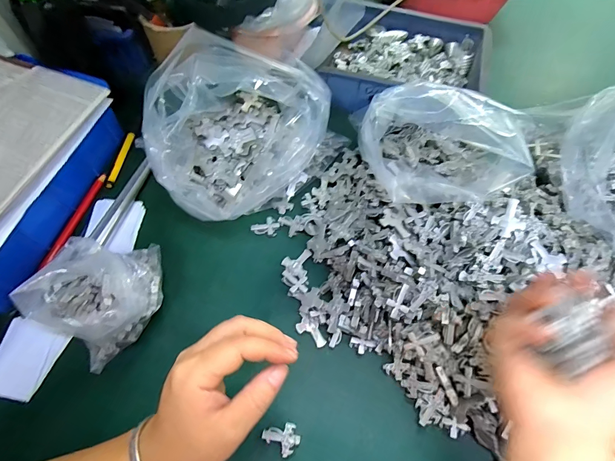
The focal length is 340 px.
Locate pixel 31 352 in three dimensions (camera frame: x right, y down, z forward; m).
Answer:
(-0.292, 0.129, 0.364)

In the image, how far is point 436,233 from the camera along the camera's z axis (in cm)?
37.6

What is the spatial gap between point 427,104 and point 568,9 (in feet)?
2.166

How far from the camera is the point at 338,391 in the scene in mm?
350

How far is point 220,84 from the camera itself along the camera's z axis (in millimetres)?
415

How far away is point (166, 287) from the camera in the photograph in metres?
0.407

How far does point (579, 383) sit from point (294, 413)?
0.772 feet

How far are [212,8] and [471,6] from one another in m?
0.429

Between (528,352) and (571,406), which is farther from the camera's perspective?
(528,352)

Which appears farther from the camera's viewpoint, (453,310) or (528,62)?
(528,62)

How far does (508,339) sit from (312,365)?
0.188 m

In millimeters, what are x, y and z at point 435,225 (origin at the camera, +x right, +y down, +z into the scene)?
(141, -5, 380)

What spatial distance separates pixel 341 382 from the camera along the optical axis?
13.93 inches

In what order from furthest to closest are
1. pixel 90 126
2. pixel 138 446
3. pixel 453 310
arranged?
pixel 90 126 → pixel 453 310 → pixel 138 446

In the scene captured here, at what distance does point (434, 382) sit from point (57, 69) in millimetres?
540

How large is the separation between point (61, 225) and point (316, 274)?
1.039ft

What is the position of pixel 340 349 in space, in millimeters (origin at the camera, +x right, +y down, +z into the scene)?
(35, 127, 367)

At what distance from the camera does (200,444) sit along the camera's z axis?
0.724 feet

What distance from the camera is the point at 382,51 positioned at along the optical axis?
0.536 metres

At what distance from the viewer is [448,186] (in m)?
0.397

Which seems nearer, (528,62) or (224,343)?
(224,343)

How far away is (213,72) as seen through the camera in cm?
40.6

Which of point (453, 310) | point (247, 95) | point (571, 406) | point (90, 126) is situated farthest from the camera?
point (247, 95)
